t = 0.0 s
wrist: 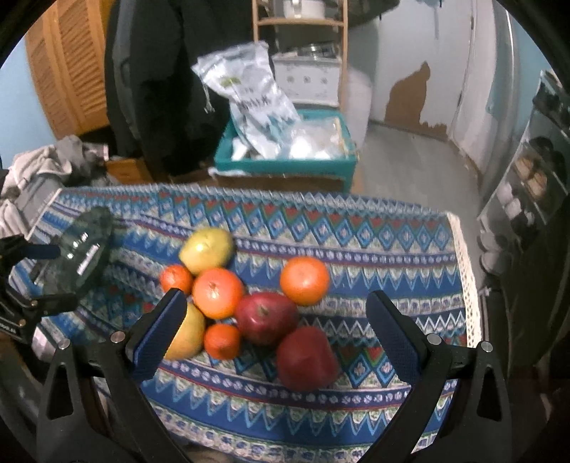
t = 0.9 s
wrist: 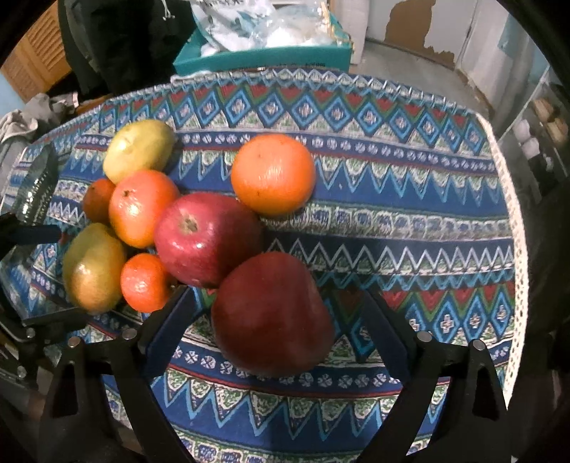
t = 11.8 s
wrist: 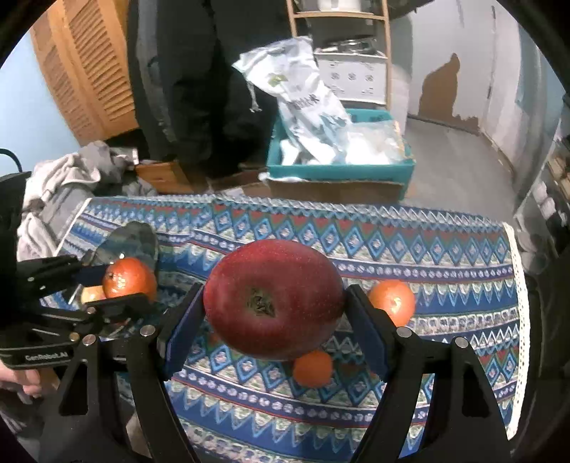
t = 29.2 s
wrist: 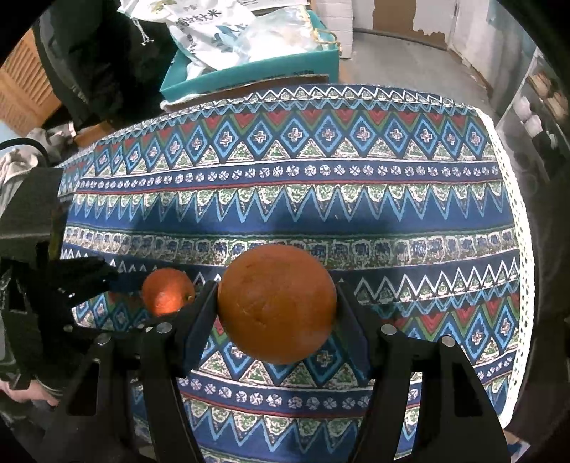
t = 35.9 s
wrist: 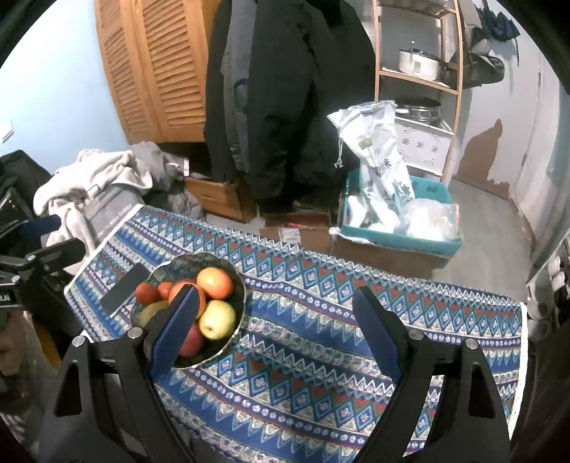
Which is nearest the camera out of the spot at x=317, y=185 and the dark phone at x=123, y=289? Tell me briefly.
Looks like the dark phone at x=123, y=289.
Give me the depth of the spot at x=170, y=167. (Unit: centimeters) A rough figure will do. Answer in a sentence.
Its depth is about 89 centimeters.
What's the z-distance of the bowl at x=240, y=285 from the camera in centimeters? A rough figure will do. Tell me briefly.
Somewhere near 38 centimeters.
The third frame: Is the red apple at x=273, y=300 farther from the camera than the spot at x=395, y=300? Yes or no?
no
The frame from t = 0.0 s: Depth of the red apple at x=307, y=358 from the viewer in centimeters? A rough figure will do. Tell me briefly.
Approximately 18 centimeters.
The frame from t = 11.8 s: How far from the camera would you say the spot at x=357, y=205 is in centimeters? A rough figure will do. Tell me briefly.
34 centimeters, roughly.
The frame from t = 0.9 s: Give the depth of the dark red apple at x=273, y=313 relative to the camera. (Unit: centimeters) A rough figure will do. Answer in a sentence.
The camera is 9 centimeters from the dark red apple at x=273, y=313.
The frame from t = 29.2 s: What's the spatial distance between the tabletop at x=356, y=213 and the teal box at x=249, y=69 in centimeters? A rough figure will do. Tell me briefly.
Close to 32 centimeters.
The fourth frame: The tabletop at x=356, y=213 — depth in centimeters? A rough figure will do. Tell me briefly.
Looks like 19 centimeters.
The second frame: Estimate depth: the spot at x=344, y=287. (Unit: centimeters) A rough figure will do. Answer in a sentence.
It's about 16 centimeters away.
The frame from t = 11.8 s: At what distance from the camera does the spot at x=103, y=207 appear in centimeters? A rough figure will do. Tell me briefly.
About 50 centimeters.
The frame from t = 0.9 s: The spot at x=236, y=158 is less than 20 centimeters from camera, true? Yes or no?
yes
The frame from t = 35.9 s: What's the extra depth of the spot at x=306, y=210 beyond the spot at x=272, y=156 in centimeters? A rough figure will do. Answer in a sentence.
My estimate is 35 centimeters.
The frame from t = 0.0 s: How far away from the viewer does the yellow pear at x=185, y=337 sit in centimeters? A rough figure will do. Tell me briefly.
21 centimeters or so.
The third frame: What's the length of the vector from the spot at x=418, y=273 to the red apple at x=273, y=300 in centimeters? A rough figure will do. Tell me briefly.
Roughly 29 centimeters.
